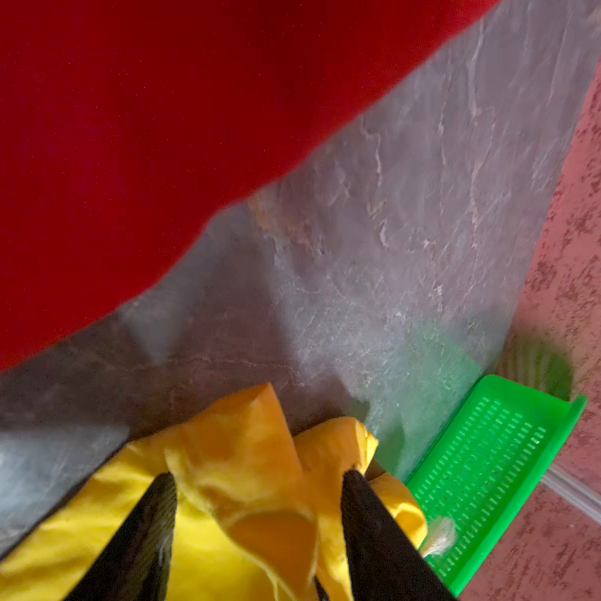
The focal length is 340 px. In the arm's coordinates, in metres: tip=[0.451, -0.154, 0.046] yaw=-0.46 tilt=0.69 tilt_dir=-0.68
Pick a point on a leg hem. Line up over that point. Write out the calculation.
Leg hem: pixel (250, 432)
Where the gripper would land: (255, 493)
Offset right in the image ≈ 0.006 m
Offset up in the image ≈ 0.010 m
Image right, in the arm's axes = (cos(yaw), sin(yaw)) = (cos(-0.46), sin(-0.46)) = (0.896, -0.444)
Image up, in the arm's axes = (-sin(yaw), cos(yaw)) = (0.444, 0.896)
Move = offset right × image right + offset up × image up = 0.006 × (0.896, -0.444) + 0.010 × (0.444, 0.896) = (0.010, 0.006) m
Target = tip + move = (0.451, -0.154) + (0.010, 0.006) = (0.461, -0.148) m
Distance to move = √(0.010² + 0.006²) = 0.012 m
Already lined up (within 0.02 m)? 0.012 < 0.02, so yes
